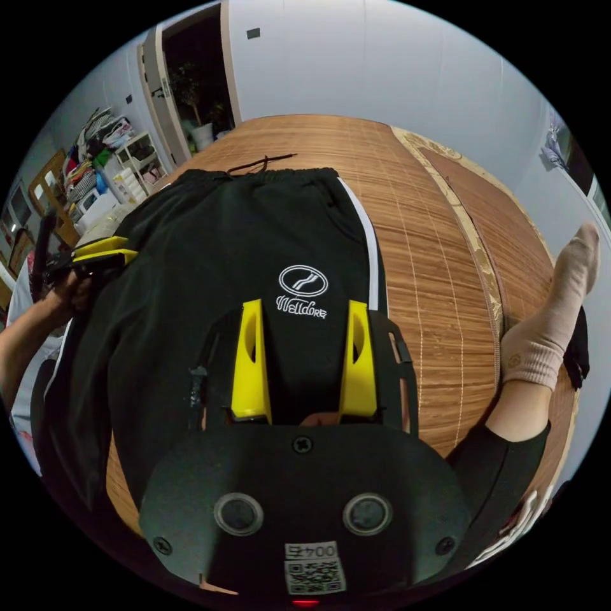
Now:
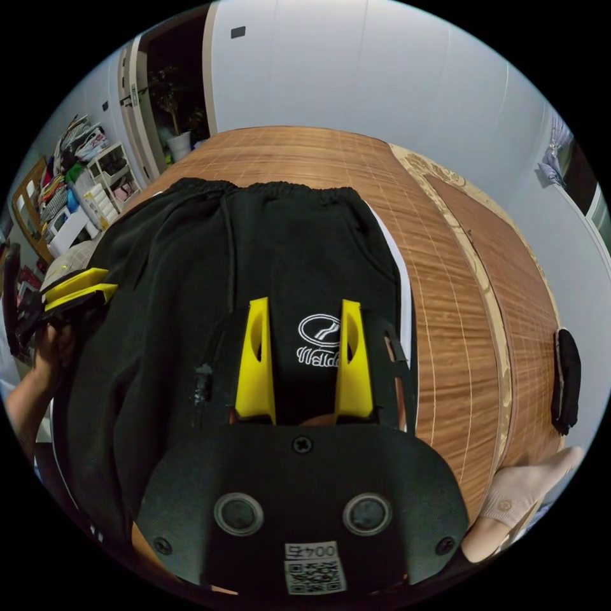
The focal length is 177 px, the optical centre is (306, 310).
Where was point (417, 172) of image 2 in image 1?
[413, 146]
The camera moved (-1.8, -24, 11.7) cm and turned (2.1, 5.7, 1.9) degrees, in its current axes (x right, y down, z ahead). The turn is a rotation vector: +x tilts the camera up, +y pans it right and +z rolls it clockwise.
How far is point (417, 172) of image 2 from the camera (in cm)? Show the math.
In image 1: (413, 146)
Lens distortion: too large to triangulate
Estimated depth: about 49.5 cm
